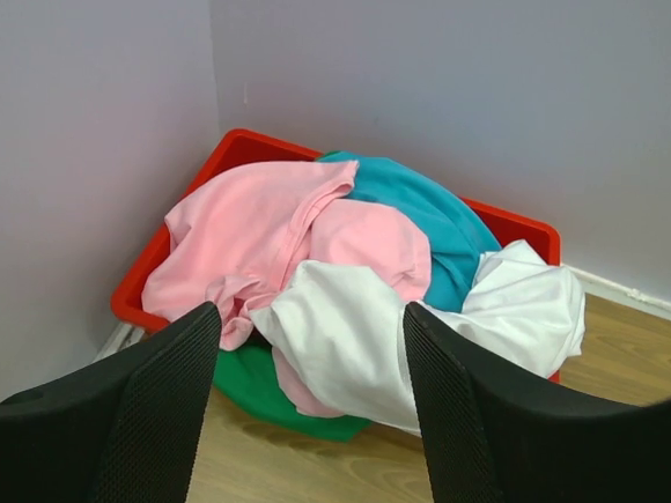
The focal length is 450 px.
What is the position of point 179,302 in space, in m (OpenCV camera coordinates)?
(-0.154, 0.050, 0.444)

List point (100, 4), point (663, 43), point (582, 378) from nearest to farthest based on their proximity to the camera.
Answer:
1. point (100, 4)
2. point (663, 43)
3. point (582, 378)

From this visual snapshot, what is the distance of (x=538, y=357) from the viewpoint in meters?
0.381

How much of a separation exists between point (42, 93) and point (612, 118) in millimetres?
520

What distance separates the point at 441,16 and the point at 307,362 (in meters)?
0.354

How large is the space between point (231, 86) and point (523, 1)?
352 millimetres

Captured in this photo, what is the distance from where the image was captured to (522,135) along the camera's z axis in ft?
1.682

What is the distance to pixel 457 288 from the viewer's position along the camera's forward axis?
45.9cm

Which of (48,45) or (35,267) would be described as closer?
(48,45)

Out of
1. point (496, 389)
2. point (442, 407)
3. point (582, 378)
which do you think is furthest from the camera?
point (582, 378)

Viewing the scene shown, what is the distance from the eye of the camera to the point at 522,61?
0.454 m

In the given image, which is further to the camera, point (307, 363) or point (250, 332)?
point (250, 332)

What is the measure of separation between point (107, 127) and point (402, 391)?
341 millimetres

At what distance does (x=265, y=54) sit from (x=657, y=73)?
1.332ft

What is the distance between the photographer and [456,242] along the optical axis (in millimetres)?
463

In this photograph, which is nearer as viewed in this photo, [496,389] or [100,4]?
[496,389]

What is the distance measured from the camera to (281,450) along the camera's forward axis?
0.440 m

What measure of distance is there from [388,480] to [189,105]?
1.531 ft

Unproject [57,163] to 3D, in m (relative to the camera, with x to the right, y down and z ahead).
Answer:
(-0.225, -0.071, 0.360)

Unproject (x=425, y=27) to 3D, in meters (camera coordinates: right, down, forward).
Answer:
(0.090, -0.226, 0.458)

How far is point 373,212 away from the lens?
44.5cm

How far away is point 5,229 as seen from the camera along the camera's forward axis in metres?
0.332

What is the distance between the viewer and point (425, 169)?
1.942ft
